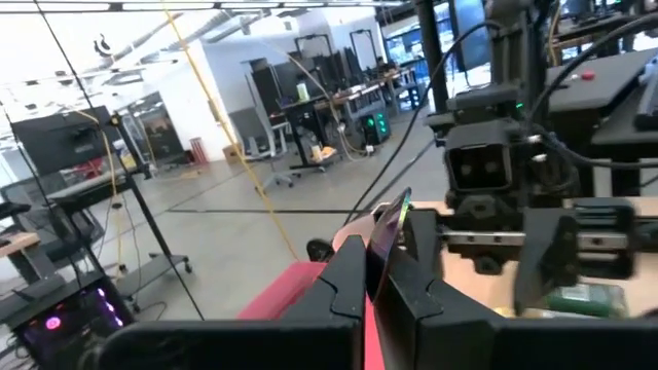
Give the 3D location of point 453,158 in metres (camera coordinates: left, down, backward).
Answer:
(-0.098, -0.024, -0.267)

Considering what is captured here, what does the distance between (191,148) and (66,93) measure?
6.958ft

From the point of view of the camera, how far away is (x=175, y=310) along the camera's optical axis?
7.535 feet

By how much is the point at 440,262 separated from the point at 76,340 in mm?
2431

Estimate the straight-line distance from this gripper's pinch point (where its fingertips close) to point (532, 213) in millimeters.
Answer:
176

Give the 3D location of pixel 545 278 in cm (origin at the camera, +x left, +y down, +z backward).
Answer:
(-13.9, 5.8, -21.4)

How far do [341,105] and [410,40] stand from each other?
1778 mm

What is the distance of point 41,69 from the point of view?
4090 millimetres

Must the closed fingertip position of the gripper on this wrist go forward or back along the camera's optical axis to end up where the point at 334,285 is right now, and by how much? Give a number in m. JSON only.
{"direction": "back", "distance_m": 0.039}

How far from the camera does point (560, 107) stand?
738mm

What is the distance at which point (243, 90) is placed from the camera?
18.585 feet

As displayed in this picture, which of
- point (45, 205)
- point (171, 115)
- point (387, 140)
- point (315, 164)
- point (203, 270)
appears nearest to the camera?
point (45, 205)

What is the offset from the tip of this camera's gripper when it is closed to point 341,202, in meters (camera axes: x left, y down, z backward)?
(-0.089, 0.125, -3.146)

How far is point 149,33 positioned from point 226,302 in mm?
4786

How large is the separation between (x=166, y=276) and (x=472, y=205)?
3095mm

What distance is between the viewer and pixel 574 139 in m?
0.742

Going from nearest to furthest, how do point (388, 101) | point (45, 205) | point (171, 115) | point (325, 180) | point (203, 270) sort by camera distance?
1. point (45, 205)
2. point (203, 270)
3. point (325, 180)
4. point (388, 101)
5. point (171, 115)

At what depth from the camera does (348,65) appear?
5041mm

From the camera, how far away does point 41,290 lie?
195.2cm

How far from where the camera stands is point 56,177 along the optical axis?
2303mm

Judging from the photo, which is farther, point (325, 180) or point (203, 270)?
point (325, 180)

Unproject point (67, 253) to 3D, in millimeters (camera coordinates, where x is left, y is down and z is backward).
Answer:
(1941, 478, -2420)

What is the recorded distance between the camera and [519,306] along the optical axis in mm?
189

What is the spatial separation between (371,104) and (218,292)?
3732mm

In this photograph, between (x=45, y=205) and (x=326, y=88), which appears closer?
(x=45, y=205)

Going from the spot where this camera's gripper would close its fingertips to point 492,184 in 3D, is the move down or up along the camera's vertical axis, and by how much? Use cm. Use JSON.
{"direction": "up", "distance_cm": 2.2}

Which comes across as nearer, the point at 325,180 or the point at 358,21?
the point at 325,180
